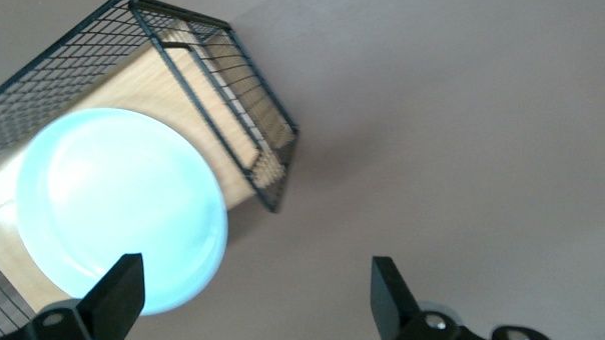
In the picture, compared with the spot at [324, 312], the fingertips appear higher.
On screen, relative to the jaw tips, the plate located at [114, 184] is higher.
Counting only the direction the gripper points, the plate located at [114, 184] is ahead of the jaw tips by 7 in.
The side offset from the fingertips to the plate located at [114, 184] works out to 5 in to the left.
